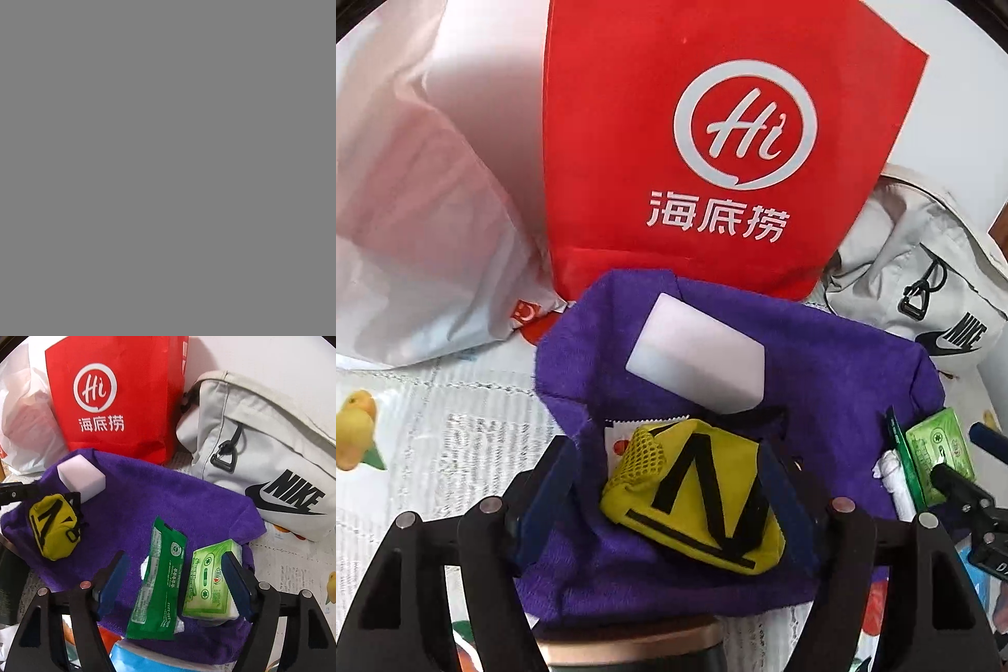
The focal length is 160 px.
Q1. Checking: how far is the green tissue packet seen at (210, 584) from my camera right now?
A) 6.4cm
B) 12.5cm
C) 24.5cm
A1. B) 12.5cm

Q2. Now find how far the purple terry towel seen at (159, 504) is from the green foil sachet seen at (159, 584).
A) 2.8cm
B) 11.8cm
C) 5.8cm
A2. B) 11.8cm

Q3. The red non-woven tote bag seen at (119, 400) is how far from the camera?
A) 4.9cm
B) 36.6cm
C) 18.8cm
D) 9.6cm
A3. C) 18.8cm

Q4. what is distance of the surface at (233, 387) to the camera
A) 29.4cm
B) 13.6cm
C) 9.3cm
D) 20.0cm
A4. B) 13.6cm

Q5. Depth comparison between the surface at (273, 484) and the green foil sachet seen at (159, 584): which is farther?
A) the surface at (273, 484)
B) the green foil sachet seen at (159, 584)
A5. A) the surface at (273, 484)

Q6. Does the camera see the purple terry towel seen at (159, 504) at a greater distance than the pale grey canvas backpack seen at (275, 452)?
A) No
B) Yes
A6. B) Yes

Q7. Checking: how far is the surface at (237, 439) from the green tissue packet seen at (210, 584)?
A) 32.3cm
B) 16.3cm
A7. B) 16.3cm

